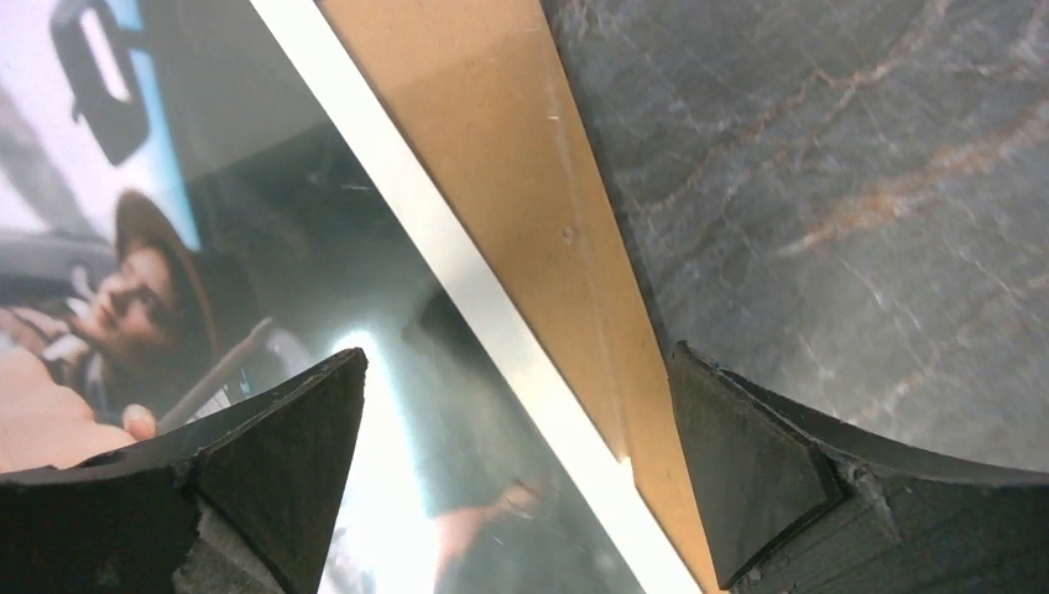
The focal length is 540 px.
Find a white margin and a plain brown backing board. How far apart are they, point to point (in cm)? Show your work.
White margin: at (333, 61), depth ≈ 15.9 cm
Plain brown backing board: at (457, 56), depth ≈ 15.1 cm
Offset across the image ≈ 3.8 cm
Depth offset = 15.9 − 15.1 = 0.8 cm
Straight-line distance = √(offset across the image² + depth offset²) = √(3.8² + 0.8²) = 3.9 cm
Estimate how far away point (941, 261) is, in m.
0.136
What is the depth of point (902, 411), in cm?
14.6
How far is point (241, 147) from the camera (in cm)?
17.5
